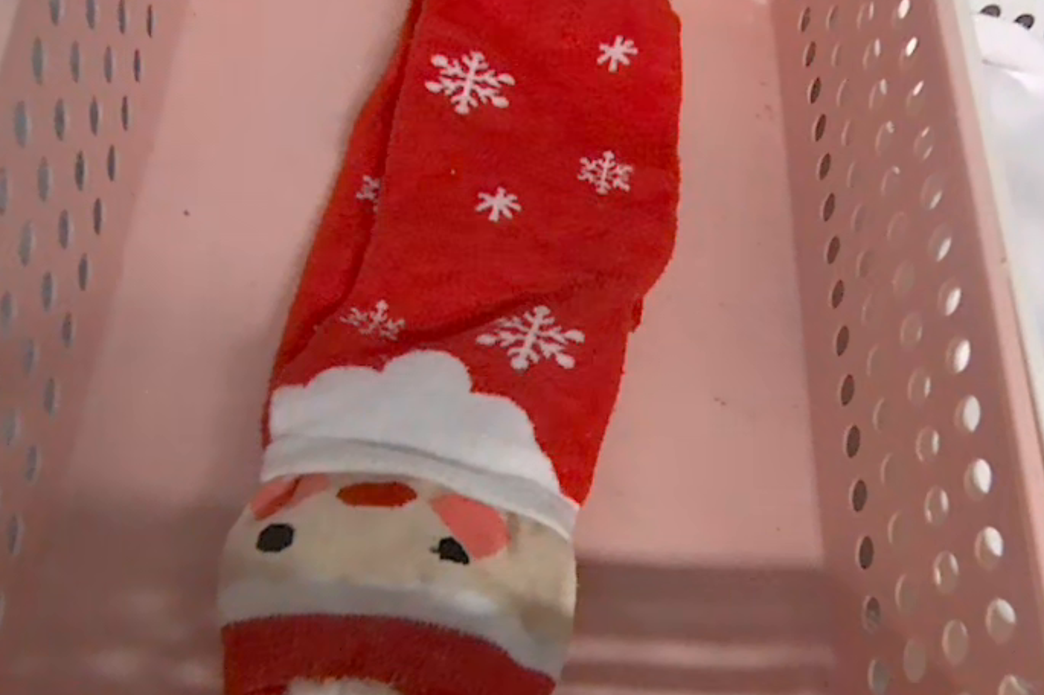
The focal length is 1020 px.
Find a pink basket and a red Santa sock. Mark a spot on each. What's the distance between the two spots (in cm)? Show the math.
Pink basket: at (823, 685), depth ≈ 26.6 cm
Red Santa sock: at (499, 227), depth ≈ 27.3 cm
Difference across the image ≈ 14.1 cm
Depth difference = 27.3 - 26.6 = 0.7 cm
Total distance = sqrt(difference across the image^2 + depth difference^2) = sqrt(14.1^2 + 0.7^2) = 14.1 cm
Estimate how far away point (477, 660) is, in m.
0.212
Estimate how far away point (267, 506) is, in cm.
22.3
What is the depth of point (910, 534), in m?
0.253
